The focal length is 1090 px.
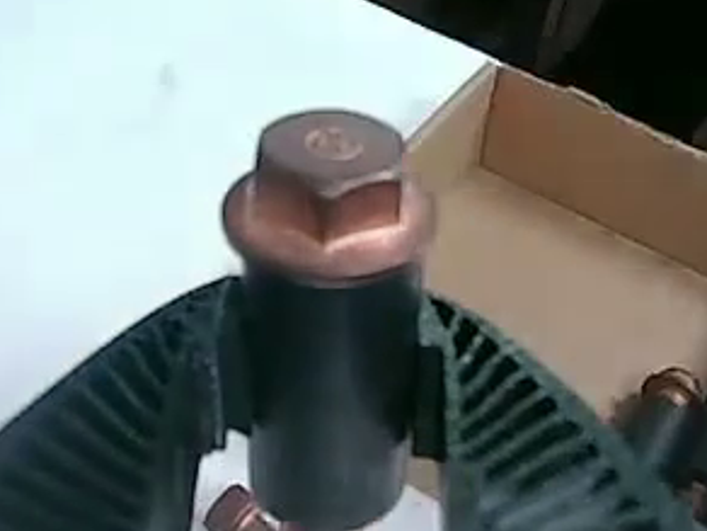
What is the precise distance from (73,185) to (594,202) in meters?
0.20

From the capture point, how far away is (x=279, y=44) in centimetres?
49.8

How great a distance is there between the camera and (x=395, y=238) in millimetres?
119

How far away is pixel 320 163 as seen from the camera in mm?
115

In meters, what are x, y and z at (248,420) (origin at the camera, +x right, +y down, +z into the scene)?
(-0.013, 0.019, 0.137)

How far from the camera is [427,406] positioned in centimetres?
13.2

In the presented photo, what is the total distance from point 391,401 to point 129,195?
298 mm

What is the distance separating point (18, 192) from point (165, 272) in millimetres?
68

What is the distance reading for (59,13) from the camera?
491mm

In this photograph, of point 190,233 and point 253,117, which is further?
point 253,117

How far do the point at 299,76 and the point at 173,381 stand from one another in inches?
14.91

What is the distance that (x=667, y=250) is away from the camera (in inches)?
16.60

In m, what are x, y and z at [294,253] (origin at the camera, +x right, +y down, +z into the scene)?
(-0.006, -0.001, 0.118)

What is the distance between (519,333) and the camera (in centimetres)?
38.6

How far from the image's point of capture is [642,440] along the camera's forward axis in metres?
0.34

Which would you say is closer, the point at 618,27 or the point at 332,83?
the point at 332,83

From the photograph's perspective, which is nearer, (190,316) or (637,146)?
(190,316)
